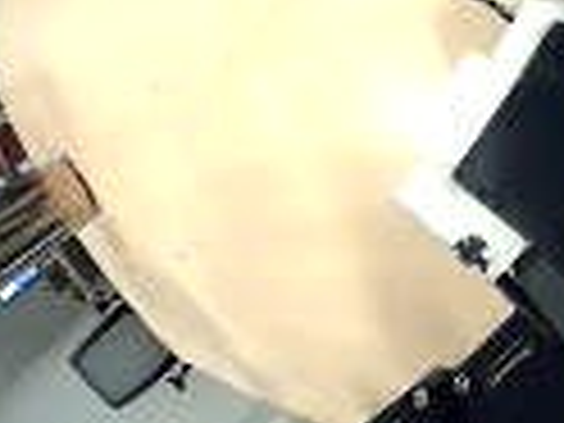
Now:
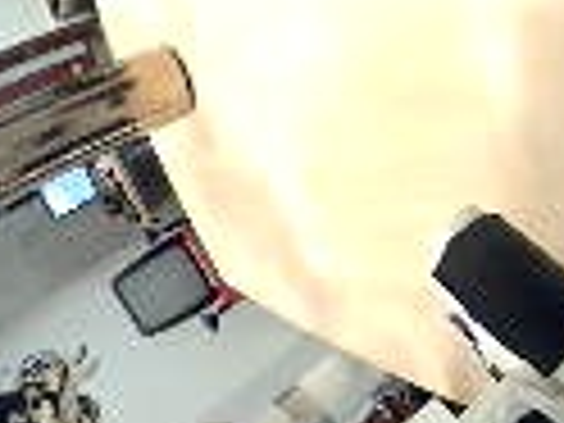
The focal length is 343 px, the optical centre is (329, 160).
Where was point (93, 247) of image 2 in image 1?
[46, 328]
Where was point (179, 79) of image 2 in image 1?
[81, 190]
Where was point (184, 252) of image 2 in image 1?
[133, 320]
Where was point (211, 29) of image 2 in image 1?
[95, 150]
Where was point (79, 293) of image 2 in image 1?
[42, 376]
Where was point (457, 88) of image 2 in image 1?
[293, 228]
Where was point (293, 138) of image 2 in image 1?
[185, 250]
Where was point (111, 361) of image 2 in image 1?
out of view
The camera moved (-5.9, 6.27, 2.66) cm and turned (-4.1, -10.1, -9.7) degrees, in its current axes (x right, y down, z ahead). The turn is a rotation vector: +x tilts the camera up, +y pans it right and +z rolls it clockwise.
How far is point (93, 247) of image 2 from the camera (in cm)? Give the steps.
Match in image 1: (46, 328)
Lens distortion: too large to triangulate
Estimated depth ≈ 235.2 cm
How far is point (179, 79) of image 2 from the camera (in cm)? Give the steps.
Match in image 1: (81, 190)
Lens distortion: too large to triangulate
Estimated depth ≈ 40.4 cm
